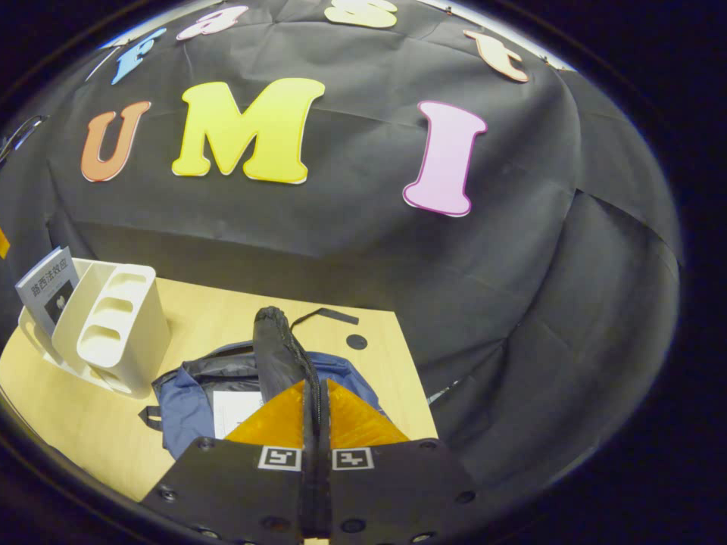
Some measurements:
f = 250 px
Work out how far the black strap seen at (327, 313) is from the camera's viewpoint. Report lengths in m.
0.679 meters
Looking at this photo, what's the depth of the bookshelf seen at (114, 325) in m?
0.251 meters
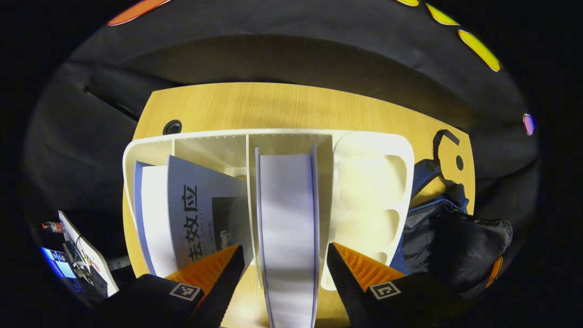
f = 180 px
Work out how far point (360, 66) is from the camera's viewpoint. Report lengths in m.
0.255 meters
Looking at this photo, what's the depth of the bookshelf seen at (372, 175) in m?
0.158 meters
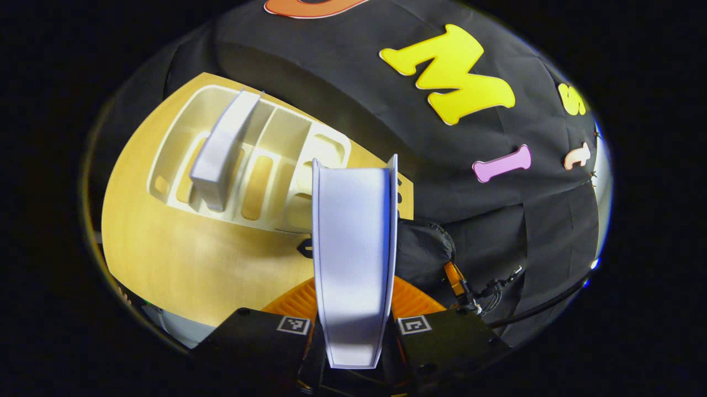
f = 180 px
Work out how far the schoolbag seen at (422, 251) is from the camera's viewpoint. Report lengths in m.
0.407 meters
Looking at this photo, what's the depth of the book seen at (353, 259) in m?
0.085 meters
